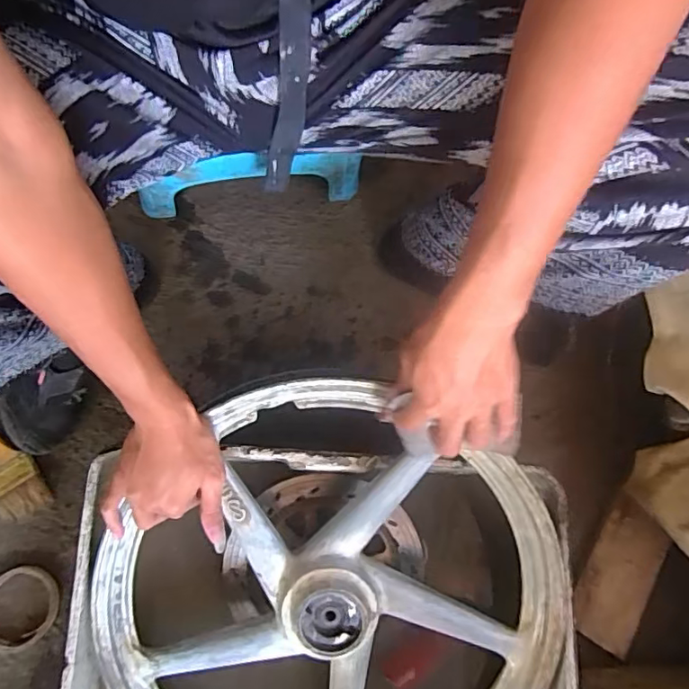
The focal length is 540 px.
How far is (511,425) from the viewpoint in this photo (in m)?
0.465

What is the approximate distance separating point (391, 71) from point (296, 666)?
1.883 ft

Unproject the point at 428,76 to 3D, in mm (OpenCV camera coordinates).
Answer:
(60, -201, 406)

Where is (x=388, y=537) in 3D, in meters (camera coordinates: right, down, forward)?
(0.043, 0.206, 0.603)

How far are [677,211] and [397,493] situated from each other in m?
0.325

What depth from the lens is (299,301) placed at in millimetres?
714

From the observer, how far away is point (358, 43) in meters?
0.430

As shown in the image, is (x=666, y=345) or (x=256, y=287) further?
(x=256, y=287)

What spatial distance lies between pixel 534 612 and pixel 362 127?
1.601ft

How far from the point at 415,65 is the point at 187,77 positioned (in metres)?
0.181

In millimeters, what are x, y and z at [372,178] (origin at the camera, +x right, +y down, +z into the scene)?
(36, -239, 777)

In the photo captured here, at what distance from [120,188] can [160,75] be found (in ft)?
0.320

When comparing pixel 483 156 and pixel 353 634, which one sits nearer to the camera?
pixel 483 156

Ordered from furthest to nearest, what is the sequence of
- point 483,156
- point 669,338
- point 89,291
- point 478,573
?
point 478,573
point 669,338
point 483,156
point 89,291

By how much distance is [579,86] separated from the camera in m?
0.296

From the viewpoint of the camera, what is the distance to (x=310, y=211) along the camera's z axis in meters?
0.736

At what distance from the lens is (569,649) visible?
563 millimetres

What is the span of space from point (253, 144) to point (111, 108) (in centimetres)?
13.2

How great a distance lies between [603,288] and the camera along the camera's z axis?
1.727ft

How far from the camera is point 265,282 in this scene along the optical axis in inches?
27.89

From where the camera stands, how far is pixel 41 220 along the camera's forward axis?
28.7cm

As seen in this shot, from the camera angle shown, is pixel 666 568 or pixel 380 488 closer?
pixel 380 488

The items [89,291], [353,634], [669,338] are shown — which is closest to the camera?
[89,291]
